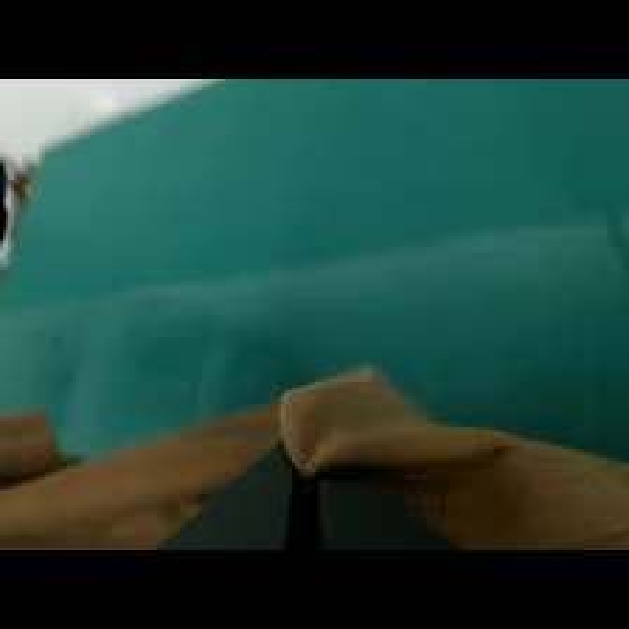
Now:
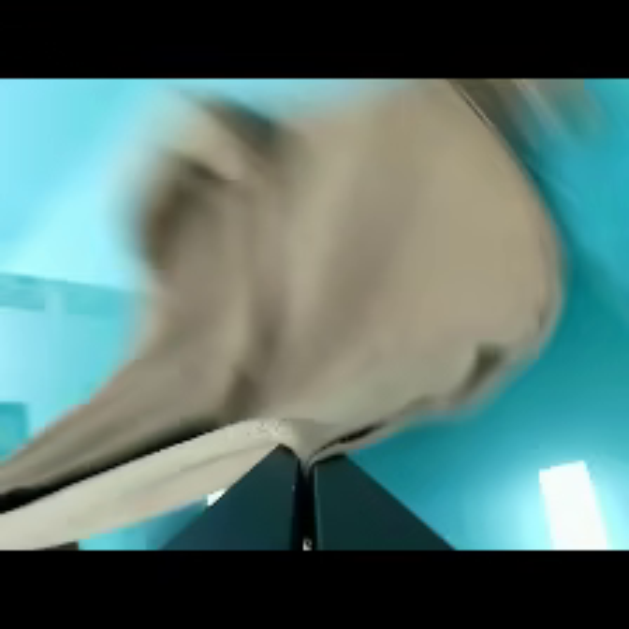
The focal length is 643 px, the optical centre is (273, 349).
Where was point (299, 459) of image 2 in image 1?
on the gripper
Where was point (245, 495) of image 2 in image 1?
on the gripper
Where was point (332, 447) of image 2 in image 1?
on the gripper
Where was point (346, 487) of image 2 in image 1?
on the gripper
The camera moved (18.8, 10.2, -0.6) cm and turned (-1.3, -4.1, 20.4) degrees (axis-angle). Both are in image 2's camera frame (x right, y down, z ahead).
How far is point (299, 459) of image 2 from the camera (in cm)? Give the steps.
Same point in image 1: it moves with the camera, so can't triangulate
Depth by eye ≈ 14.9 cm
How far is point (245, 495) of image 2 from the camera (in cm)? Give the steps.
Same point in image 1: it moves with the camera, so can't triangulate
Depth by eye ≈ 12.6 cm
